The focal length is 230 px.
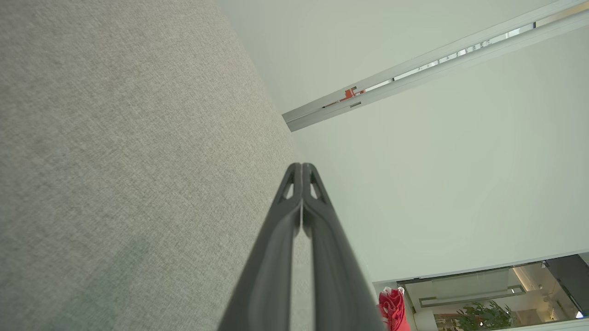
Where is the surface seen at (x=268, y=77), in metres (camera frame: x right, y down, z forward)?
(-0.080, -0.246, 0.692)

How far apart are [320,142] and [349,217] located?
37.3 cm

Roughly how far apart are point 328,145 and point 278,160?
475 millimetres

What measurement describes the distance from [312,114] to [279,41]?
238 millimetres

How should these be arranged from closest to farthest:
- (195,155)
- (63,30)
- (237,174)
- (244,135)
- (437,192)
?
(63,30) < (195,155) < (237,174) < (244,135) < (437,192)

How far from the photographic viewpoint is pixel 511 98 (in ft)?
2.01

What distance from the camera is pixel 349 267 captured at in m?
0.06

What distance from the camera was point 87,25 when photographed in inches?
5.81

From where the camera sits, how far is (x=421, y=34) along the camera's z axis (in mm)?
571

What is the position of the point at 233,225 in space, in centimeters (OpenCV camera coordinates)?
(-5.7, 6.5, 21.0)

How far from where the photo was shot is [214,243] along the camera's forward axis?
18.6cm

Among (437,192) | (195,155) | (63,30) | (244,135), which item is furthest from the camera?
(437,192)

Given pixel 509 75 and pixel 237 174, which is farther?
pixel 509 75

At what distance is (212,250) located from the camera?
0.18 metres

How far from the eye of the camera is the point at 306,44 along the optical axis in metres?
0.63

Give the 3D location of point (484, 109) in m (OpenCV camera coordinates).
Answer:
(0.560, -0.140, 0.639)

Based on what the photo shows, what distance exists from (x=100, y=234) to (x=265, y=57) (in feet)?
2.10

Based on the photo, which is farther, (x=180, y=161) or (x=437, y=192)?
(x=437, y=192)

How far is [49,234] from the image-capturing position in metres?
0.10

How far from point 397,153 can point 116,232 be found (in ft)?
2.55

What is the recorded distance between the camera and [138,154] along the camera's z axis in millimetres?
153

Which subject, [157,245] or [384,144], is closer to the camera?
[157,245]

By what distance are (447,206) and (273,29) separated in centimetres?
86.4
